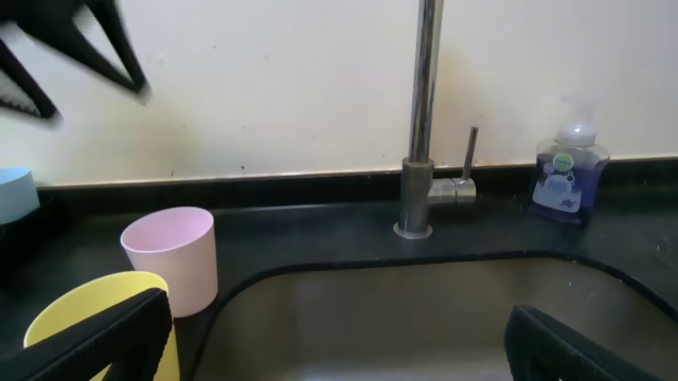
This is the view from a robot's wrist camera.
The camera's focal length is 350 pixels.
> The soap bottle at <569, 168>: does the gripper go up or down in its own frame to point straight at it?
down
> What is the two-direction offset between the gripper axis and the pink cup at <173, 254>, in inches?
5.4 in to the left, then 3.9 in down
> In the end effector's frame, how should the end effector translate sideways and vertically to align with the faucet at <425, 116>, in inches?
3.5 in to the right, then 1.1 in down
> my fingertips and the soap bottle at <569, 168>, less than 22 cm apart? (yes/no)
no
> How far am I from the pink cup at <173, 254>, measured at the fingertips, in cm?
22.6 cm
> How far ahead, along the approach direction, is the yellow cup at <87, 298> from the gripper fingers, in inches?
4.1 in
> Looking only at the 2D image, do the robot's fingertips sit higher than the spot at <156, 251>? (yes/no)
no
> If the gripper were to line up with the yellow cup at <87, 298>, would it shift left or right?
left
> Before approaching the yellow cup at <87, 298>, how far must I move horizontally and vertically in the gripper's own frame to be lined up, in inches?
6.9 in to the left, then 4.0 in down
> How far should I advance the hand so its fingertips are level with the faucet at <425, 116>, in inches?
11.8 in
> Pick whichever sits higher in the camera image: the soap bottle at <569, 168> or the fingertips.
the soap bottle at <569, 168>
